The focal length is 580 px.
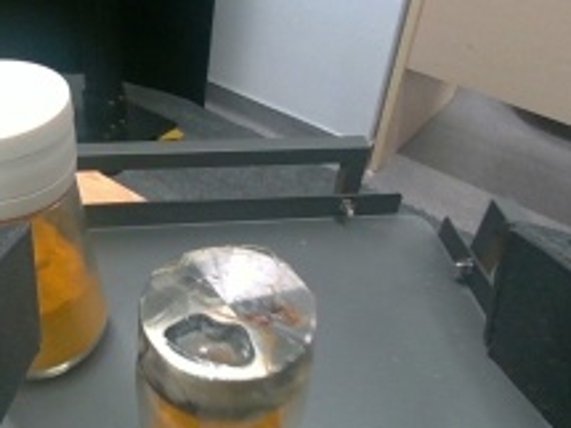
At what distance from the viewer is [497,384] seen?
29.7 centimetres

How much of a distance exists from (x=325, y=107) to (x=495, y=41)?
548 millimetres

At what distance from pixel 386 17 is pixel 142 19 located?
0.68m

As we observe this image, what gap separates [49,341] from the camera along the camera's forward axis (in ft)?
0.79

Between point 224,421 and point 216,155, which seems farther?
point 216,155

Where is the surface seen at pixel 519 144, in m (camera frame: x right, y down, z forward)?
(0.749, -0.225, 1.978)

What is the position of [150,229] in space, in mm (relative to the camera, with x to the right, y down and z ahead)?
(-82, 10, 343)

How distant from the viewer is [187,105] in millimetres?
1953

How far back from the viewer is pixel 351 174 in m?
0.36

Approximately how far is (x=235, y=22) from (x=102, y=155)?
1.62m

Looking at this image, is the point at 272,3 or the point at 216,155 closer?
the point at 216,155

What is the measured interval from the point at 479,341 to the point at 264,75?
1666 millimetres

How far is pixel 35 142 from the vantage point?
0.628ft

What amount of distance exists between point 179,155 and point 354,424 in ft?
0.56

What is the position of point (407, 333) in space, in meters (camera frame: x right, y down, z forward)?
(0.063, 0.063, 0.313)

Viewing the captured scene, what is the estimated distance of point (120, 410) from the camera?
0.25 meters

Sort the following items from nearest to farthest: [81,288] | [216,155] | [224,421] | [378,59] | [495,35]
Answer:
[224,421], [81,288], [216,155], [495,35], [378,59]

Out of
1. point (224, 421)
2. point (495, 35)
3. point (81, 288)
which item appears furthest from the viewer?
point (495, 35)

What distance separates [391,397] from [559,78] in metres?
1.31

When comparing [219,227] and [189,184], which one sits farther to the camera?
[189,184]

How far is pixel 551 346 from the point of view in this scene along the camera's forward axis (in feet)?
0.30

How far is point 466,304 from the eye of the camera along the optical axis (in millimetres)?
334

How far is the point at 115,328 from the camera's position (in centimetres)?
28.3
